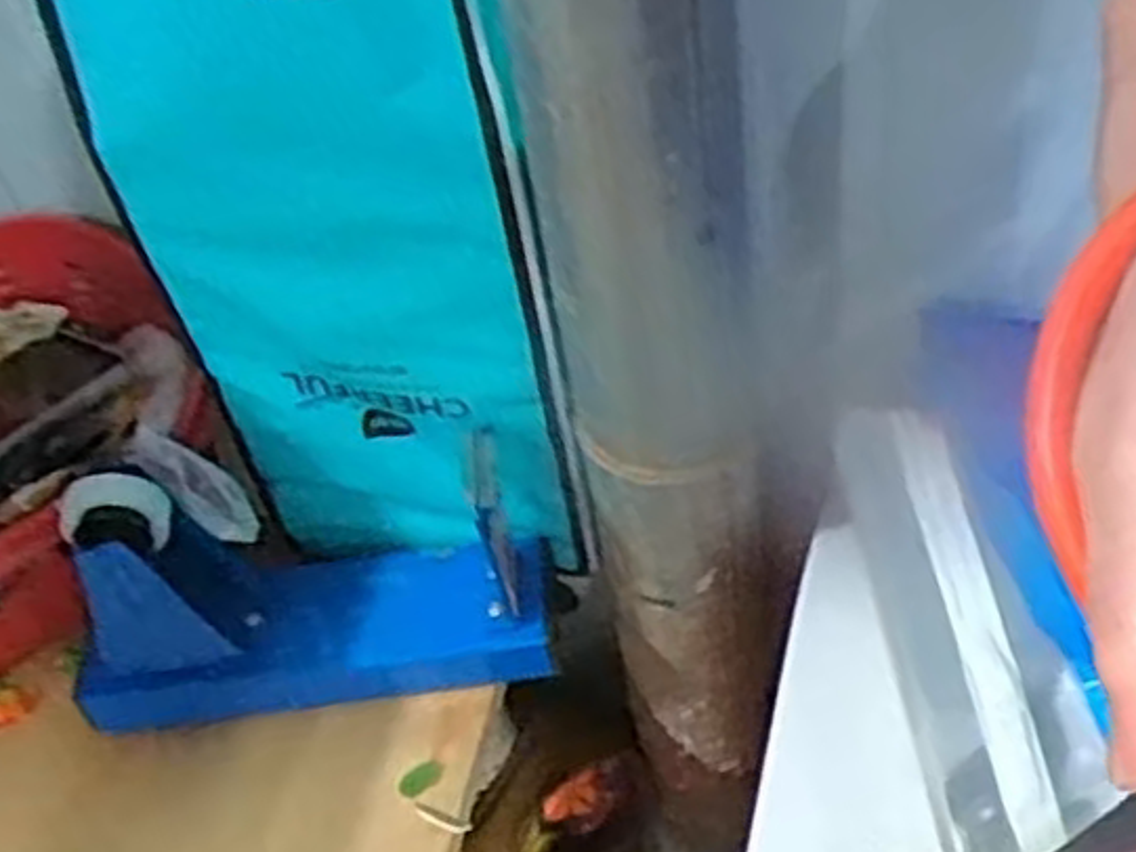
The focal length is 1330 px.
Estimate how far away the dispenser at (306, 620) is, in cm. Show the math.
Endpoints: (84, 601), (550, 556)
Real size ≈ 19.7 cm
Size in the image = √((550 - 84)² + (601 - 556)²) = 468 px
Distance from the camera = focal length · real size / size in the image = 1330 · 19.7 / 468 = 56.0 cm
